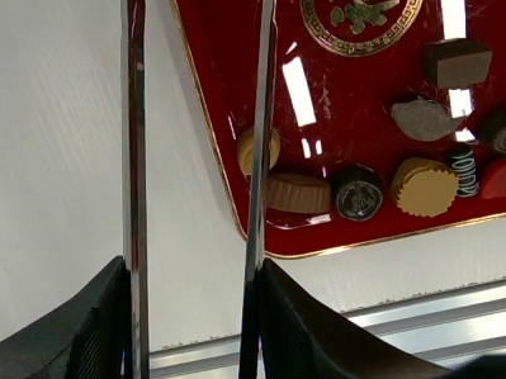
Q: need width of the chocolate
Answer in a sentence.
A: That'd be about 31 millimeters.
